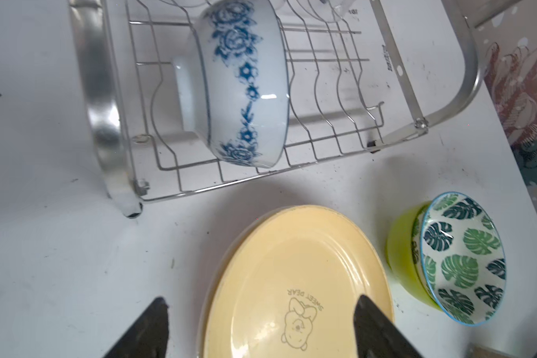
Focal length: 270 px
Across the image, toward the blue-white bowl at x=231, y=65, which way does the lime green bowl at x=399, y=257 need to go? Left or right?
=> left
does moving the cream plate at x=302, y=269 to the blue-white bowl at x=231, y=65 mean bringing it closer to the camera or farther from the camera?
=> closer
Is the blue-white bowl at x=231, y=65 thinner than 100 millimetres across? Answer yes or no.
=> Yes.
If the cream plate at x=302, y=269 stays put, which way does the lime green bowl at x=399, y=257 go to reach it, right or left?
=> left
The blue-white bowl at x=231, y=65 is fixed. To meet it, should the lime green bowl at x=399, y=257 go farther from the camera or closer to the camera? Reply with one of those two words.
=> closer
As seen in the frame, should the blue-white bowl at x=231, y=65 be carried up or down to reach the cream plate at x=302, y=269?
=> down
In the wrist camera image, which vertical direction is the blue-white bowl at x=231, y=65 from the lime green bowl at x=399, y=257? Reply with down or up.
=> up
